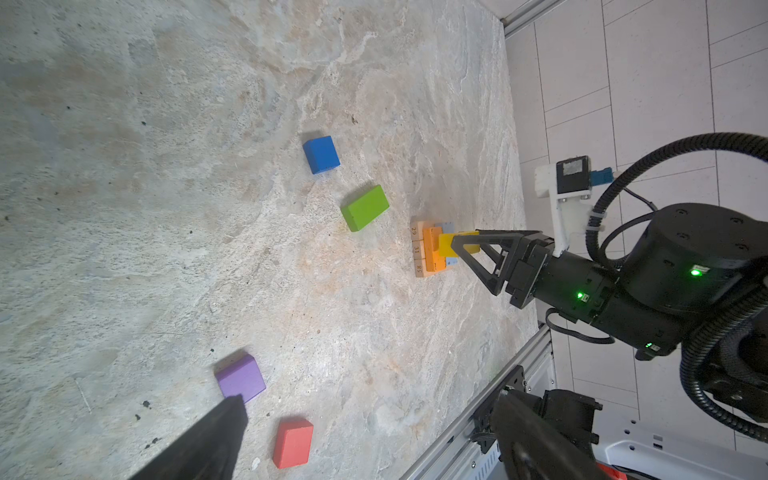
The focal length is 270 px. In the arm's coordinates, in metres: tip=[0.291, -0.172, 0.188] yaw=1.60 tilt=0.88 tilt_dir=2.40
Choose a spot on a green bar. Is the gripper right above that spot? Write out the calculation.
Green bar: pixel (372, 204)
Spot straight below the gripper: (230, 341)
Gap right in the picture ~ 0.143 m
Gap up in the picture ~ 0.137 m
Picture right, in the arm's axes = (cos(yaw), sin(yaw)) = (cos(1.60), sin(1.60)) = (-0.029, 1.000)
Picture up, in the arm's axes = (-sin(yaw), cos(yaw)) = (-1.000, -0.029)
Move = gap right * picture right + gap up * picture up = 0.143 * (-0.029, 1.000) + 0.137 * (-1.000, -0.029) = (-0.141, 0.139) m
Target = tip + move = (0.291, -0.172) + (-0.141, 0.139) = (0.150, -0.033) m
Length of the move = sqrt((-0.141)**2 + 0.139**2) = 0.198 m
Lined up (within 0.02 m)? 0.198 >= 0.02, so no
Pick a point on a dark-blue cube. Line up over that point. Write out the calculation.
Dark-blue cube: pixel (318, 149)
Spot straight below the gripper: (230, 341)
Gap right in the picture ~ 0.068 m
Gap up in the picture ~ 0.177 m
Picture right, in the arm's axes = (cos(yaw), sin(yaw)) = (cos(1.60), sin(1.60)) = (-0.029, 1.000)
Picture up, in the arm's axes = (-sin(yaw), cos(yaw)) = (-1.000, -0.029)
Move = gap right * picture right + gap up * picture up = 0.068 * (-0.029, 1.000) + 0.177 * (-1.000, -0.029) = (-0.179, 0.063) m
Target = tip + move = (0.291, -0.172) + (-0.179, 0.063) = (0.112, -0.109) m
Length of the move = sqrt((-0.179)**2 + 0.063**2) = 0.190 m
Lined up to begin with (within 0.02 m)? 0.190 >= 0.02, so no
